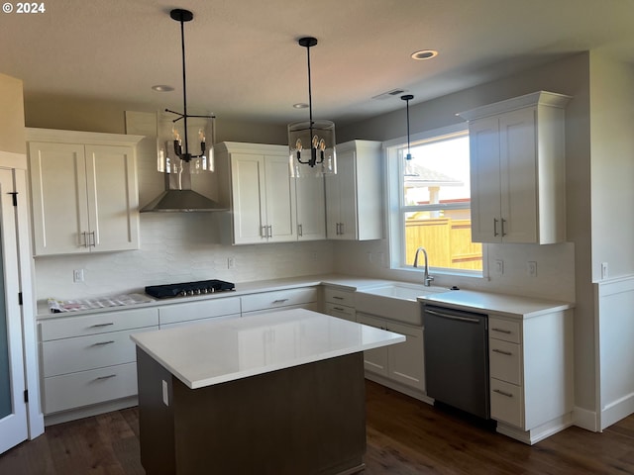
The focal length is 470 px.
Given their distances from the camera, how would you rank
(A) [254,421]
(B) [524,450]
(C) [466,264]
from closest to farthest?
1. (A) [254,421]
2. (B) [524,450]
3. (C) [466,264]

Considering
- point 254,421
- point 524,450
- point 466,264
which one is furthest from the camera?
point 466,264

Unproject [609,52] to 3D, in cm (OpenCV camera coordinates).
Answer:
(196, -124, 316)

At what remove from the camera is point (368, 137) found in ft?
16.7

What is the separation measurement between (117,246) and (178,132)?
84.0 inches

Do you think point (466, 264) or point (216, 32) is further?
point (466, 264)

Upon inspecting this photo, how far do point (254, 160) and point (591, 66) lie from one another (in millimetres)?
2922

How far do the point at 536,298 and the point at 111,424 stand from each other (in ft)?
11.0

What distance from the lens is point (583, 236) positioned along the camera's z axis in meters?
3.24

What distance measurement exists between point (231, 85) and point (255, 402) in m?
2.36

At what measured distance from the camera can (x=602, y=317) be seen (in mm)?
3234

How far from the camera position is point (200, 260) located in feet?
15.6

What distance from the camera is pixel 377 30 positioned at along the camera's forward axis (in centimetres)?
263

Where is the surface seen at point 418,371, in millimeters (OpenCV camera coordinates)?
(819, 1083, 3816)

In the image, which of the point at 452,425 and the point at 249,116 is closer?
the point at 452,425

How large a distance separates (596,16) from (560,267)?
1.65m

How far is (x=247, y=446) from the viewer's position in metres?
2.40

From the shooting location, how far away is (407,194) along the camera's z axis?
474 centimetres

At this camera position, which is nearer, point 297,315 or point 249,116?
point 297,315

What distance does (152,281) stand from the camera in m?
4.48

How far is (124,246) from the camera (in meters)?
4.07

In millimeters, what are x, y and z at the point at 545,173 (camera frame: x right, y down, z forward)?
(1550, -434, 3213)

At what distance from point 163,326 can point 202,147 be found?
217 centimetres
